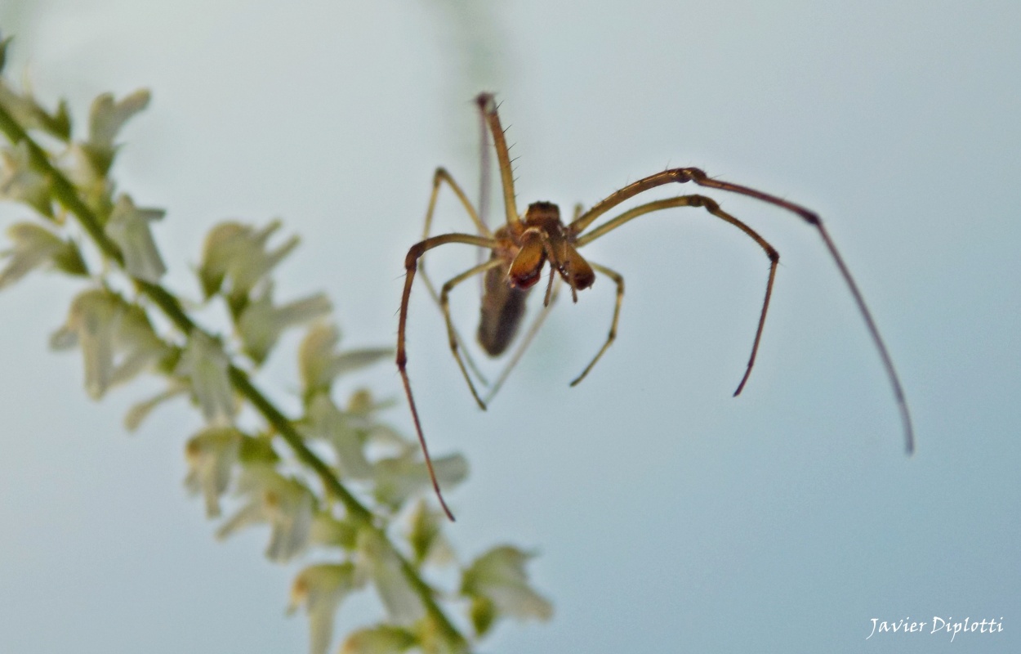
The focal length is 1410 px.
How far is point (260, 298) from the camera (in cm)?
6.7
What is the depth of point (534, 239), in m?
0.074
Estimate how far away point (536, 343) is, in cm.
7.9
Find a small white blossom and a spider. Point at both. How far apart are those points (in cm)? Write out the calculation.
Small white blossom: at (109, 339), depth ≈ 6.4 cm
Spider: at (572, 269), depth ≈ 7.3 cm
Difference in the image plane ≈ 2.2 cm
Depth difference = 7.3 − 6.4 = 0.9 cm
Straight-line distance = √(difference in the image plane² + depth difference²) = √(2.2² + 0.9²) = 2.4 cm
